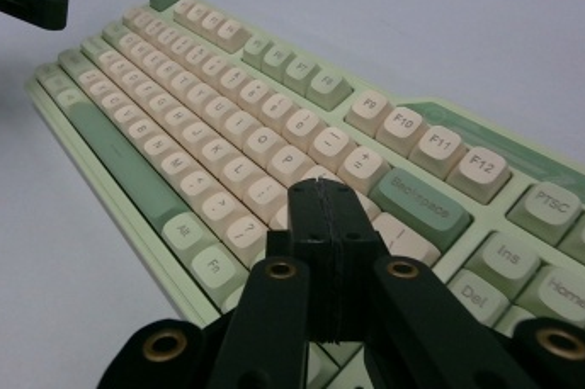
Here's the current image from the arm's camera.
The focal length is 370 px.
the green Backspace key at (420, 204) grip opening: 0.017 m
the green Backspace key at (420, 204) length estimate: 0.036 m
